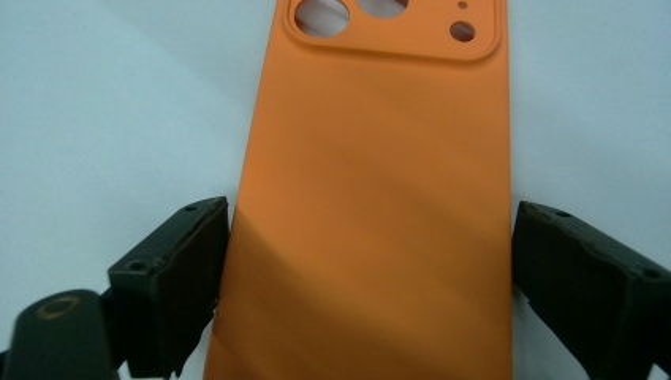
| the flat orange silicone phone case at (380, 197) z-depth | 82 mm |
| measured distance point (374, 26) to the flat orange silicone phone case at (380, 197) | 45 mm |
| camera-to-point (374, 26) distance | 90 mm |
| camera range to point (198, 239) | 69 mm |
